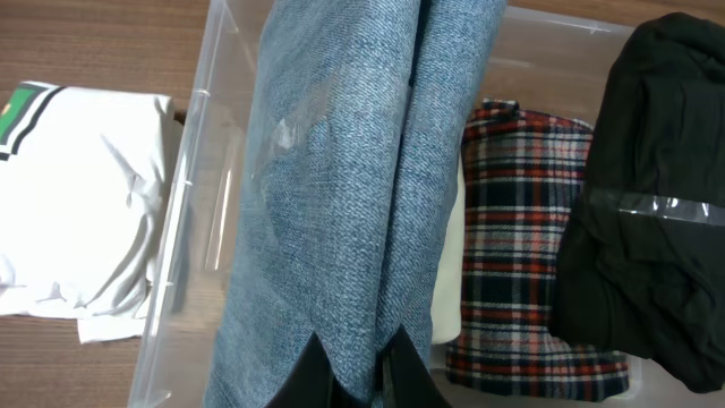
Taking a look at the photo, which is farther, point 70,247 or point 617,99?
point 70,247

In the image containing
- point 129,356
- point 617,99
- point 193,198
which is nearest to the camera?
point 193,198

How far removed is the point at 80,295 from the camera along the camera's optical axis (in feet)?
0.831

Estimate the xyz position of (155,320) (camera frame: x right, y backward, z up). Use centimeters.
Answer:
(-9.8, -17.3, -5.4)

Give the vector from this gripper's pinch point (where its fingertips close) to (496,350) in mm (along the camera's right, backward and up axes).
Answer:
(96, -166, -70)

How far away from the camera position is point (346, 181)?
7.3 cm

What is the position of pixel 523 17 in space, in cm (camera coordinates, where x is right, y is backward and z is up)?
(10.1, -23.0, 11.8)

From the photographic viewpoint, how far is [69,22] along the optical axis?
342 millimetres

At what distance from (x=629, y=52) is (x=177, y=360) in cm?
30.7

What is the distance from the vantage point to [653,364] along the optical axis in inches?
12.19

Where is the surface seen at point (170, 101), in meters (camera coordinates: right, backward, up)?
(-0.162, -0.307, 0.087)

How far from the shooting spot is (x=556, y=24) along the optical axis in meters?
0.230

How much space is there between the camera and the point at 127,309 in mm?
275

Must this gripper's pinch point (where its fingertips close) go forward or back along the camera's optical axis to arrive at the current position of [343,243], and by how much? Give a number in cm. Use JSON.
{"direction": "back", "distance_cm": 2.4}

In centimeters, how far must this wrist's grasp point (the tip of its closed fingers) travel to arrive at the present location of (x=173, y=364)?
13.2

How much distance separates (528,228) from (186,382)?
0.241 m

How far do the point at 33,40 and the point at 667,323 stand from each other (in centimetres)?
54.8

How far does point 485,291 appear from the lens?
0.889 ft

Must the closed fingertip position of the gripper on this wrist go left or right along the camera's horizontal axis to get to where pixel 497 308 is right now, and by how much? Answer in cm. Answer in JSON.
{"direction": "right", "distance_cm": 9.8}

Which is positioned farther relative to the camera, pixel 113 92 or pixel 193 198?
pixel 113 92

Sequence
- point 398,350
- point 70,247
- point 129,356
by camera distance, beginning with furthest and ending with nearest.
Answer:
point 129,356, point 70,247, point 398,350

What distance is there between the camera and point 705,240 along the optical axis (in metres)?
0.213

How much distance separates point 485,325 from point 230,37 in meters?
0.255

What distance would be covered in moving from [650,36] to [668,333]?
0.590ft

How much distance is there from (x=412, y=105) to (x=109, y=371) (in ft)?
1.090

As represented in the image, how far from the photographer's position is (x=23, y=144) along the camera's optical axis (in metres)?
0.278
